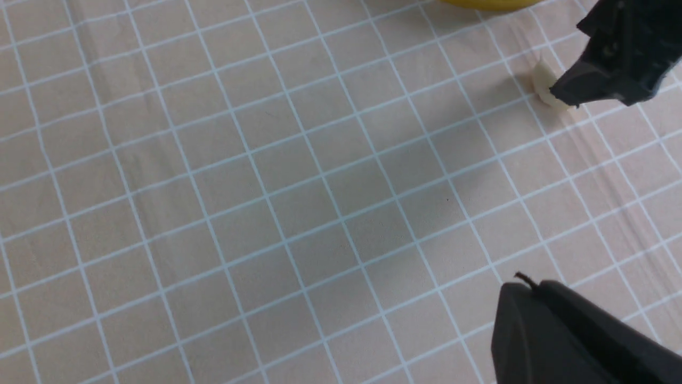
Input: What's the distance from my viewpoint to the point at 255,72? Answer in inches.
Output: The point at 255,72 sits about 16.0 in away.
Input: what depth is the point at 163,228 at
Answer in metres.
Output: About 0.363 m from the camera.
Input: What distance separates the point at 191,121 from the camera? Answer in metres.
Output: Close to 0.389 m.
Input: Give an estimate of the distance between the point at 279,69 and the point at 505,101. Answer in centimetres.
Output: approx 19.9 cm
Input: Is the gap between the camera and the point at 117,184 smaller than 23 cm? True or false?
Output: False
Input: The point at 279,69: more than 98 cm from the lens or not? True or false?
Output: False
